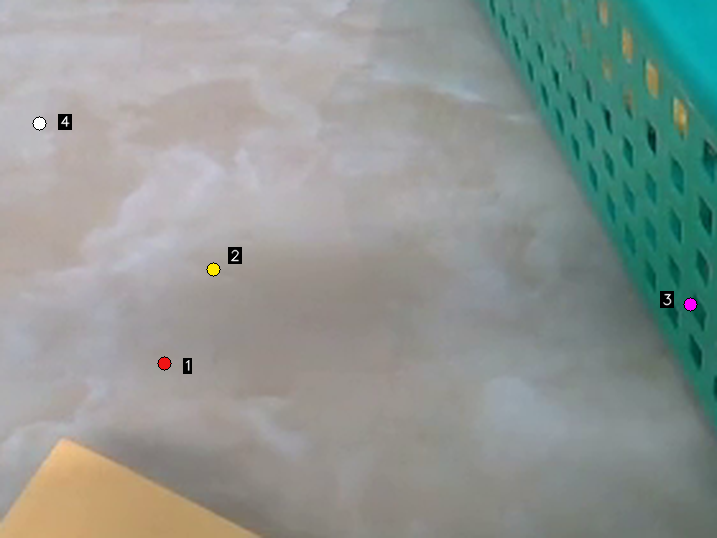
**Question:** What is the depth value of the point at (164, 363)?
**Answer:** 0.218 m.

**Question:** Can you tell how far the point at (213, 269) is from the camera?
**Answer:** 0.236 m.

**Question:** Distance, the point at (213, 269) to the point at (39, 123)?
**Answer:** 0.072 m.

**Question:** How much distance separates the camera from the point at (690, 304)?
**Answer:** 0.185 m.

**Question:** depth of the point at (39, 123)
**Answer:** 0.272 m.

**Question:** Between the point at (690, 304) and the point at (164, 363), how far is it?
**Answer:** 0.109 m.

